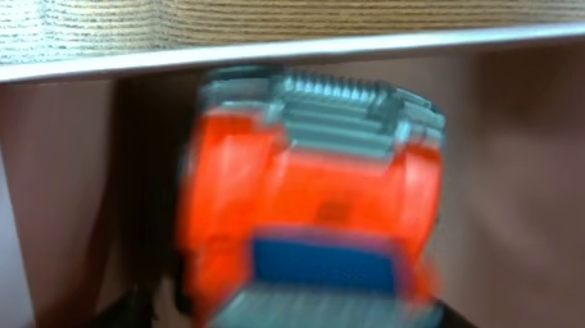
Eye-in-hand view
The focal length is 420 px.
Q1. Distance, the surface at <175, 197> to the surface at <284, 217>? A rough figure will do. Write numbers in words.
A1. eight centimetres

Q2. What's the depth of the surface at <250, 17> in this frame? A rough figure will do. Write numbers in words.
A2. fourteen centimetres

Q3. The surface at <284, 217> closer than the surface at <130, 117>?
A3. yep

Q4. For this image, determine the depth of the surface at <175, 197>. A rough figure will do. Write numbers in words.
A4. fifteen centimetres

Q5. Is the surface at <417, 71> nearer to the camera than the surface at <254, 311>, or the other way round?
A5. the surface at <254, 311>

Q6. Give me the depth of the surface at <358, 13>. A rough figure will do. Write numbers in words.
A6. fourteen centimetres

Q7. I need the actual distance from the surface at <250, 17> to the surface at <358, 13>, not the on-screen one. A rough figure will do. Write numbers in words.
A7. four centimetres

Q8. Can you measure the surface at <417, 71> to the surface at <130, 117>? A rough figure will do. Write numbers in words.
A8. ten centimetres

